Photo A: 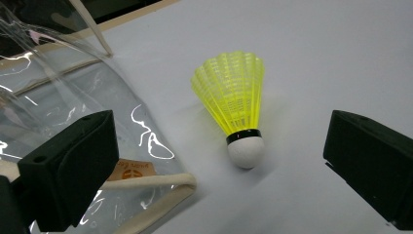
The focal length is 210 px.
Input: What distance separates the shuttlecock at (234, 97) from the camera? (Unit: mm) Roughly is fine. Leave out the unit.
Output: 156
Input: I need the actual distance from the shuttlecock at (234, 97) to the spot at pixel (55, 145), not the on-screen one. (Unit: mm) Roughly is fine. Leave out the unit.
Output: 116
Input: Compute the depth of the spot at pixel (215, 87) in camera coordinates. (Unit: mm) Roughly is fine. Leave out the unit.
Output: 161
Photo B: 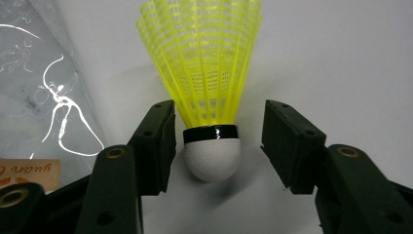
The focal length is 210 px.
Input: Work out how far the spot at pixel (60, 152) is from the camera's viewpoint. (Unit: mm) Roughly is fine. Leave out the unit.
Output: 112
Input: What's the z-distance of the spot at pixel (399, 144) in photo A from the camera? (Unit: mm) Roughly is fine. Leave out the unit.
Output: 64
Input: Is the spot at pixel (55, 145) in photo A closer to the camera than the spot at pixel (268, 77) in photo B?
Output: Yes.
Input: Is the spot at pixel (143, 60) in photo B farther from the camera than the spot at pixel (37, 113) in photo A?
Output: No.
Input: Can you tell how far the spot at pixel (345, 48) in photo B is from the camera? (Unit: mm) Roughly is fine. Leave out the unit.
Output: 143
